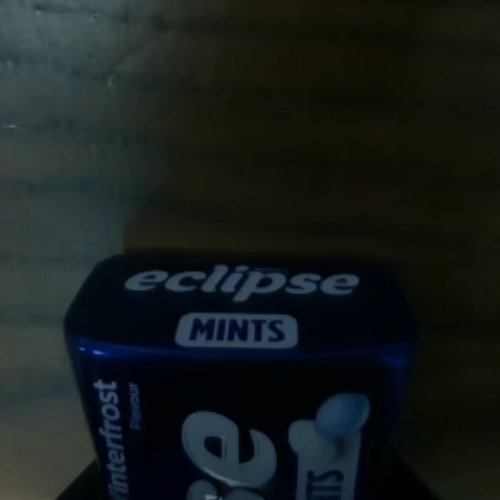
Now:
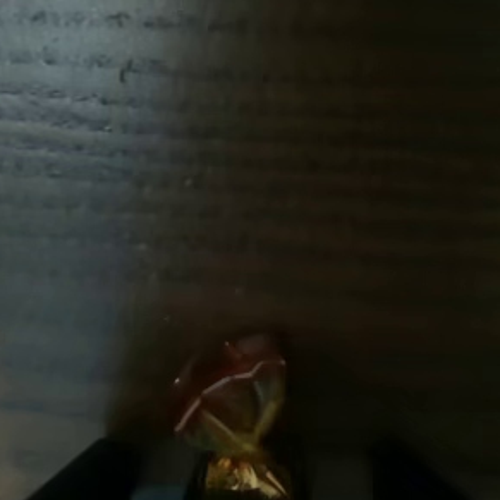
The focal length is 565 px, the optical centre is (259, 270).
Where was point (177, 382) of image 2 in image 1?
moved
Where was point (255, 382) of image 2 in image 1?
moved
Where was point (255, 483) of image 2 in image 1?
moved
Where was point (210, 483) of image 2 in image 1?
on the gripper
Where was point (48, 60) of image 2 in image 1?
out of view
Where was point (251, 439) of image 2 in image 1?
moved
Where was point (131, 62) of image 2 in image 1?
out of view
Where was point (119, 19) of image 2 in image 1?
out of view
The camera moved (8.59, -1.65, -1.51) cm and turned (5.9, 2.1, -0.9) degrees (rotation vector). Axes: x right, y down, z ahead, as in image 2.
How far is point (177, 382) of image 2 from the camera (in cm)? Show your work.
In image 1: it moved, so can't triangulate
Depth by eye ≈ 8.4 cm
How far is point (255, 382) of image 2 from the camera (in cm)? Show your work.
In image 1: it moved, so can't triangulate
Depth by eye ≈ 7.9 cm
